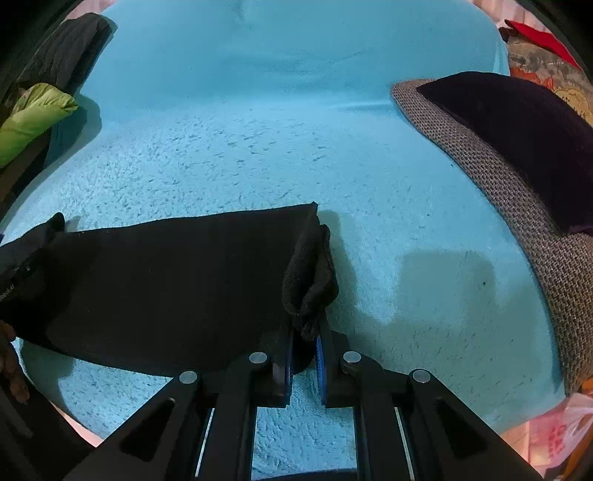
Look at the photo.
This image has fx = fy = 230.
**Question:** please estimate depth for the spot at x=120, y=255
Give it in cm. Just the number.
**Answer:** 14.6

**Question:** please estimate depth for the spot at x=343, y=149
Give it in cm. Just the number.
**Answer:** 29.0

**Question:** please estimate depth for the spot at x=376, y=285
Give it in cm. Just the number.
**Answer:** 16.7

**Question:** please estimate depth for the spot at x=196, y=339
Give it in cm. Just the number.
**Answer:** 12.0

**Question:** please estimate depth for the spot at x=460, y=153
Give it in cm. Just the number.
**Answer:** 28.6

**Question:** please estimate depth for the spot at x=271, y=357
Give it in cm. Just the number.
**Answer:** 8.1

